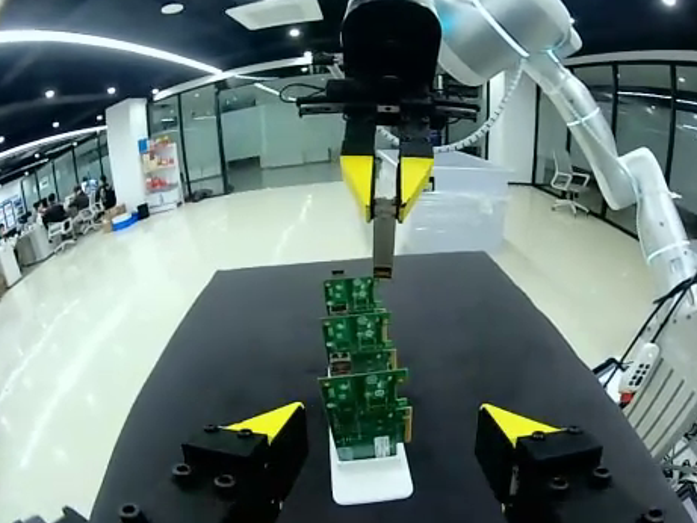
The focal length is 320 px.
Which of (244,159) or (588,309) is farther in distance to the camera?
(244,159)

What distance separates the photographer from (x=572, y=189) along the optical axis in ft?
12.464

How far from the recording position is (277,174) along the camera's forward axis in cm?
529.5

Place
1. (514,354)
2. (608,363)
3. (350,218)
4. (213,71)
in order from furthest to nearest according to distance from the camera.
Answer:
(213,71) > (350,218) > (608,363) > (514,354)

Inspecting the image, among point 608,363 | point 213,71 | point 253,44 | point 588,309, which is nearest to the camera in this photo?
point 608,363

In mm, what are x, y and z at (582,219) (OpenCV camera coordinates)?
(3251, -676, 3582)

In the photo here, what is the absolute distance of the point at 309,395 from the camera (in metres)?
0.388

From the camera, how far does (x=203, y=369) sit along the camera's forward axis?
0.442 metres

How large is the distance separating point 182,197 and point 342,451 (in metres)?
6.044

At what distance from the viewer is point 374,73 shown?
21.2 cm

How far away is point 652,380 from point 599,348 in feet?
3.942

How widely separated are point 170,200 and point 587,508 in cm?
623.0

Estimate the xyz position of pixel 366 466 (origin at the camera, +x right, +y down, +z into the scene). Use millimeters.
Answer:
(11, 208, 277)

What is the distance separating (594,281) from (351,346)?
2.639 meters

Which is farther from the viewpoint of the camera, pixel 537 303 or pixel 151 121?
pixel 151 121

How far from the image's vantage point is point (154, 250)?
340.4cm

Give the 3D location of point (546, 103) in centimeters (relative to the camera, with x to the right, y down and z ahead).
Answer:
(325.2, -286.8, 423.7)

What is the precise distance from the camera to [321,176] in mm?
5315

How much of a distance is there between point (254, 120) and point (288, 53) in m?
1.296

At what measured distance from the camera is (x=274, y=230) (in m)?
3.468

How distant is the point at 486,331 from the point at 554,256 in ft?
8.632

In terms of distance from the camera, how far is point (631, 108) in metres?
2.647

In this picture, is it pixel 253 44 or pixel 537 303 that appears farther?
pixel 253 44
